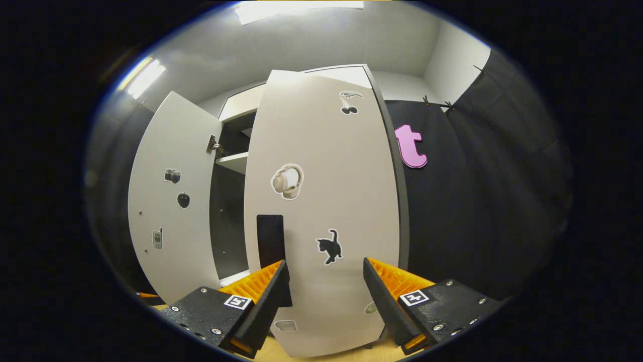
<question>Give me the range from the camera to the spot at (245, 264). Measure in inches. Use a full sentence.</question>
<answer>The spot at (245, 264) appears at a camera distance of 20.1in.</answer>
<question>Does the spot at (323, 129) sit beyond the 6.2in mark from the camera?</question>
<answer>yes</answer>
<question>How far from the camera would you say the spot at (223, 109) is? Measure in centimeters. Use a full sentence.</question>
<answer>The spot at (223, 109) has a depth from the camera of 45.7cm.</answer>
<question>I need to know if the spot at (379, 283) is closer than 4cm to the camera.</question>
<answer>no</answer>
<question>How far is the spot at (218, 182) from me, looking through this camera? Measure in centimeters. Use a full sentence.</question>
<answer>The range from the camera to the spot at (218, 182) is 44.8cm.</answer>
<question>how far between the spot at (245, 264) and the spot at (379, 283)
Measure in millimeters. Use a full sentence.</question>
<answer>The direct distance between the spot at (245, 264) and the spot at (379, 283) works out to 609mm.</answer>
